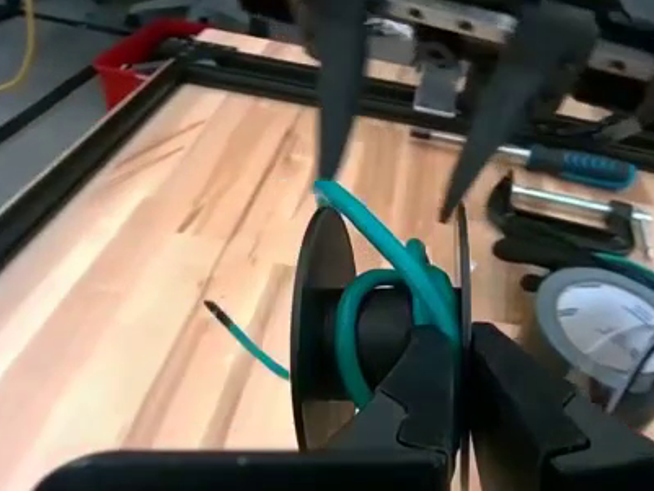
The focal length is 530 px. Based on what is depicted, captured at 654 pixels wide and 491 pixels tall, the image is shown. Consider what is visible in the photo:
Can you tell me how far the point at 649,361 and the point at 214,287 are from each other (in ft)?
1.00

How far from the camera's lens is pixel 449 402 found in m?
0.07

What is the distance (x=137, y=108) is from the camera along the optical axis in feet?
1.95

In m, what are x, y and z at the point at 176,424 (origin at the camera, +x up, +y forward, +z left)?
(-0.108, 0.328, 0.089)

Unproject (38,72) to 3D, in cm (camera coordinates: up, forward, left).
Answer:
(72.1, 238.7, 119.2)

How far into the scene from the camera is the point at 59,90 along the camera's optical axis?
226.2 cm

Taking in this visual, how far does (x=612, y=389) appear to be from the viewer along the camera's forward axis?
0.27 metres

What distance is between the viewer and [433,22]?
0.20 meters

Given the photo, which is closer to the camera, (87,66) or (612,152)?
(612,152)

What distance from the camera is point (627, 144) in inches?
24.47

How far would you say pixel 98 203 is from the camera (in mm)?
482

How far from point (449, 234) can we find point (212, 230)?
0.21m

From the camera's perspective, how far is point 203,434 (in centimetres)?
32.4

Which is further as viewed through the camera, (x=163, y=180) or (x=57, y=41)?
(x=57, y=41)

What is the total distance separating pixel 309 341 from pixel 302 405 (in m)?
0.01

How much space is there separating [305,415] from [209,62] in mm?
637

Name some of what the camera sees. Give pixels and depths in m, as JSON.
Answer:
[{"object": "black spool", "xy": [312, 338], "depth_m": 0.117}]

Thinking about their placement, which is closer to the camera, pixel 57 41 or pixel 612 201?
pixel 612 201
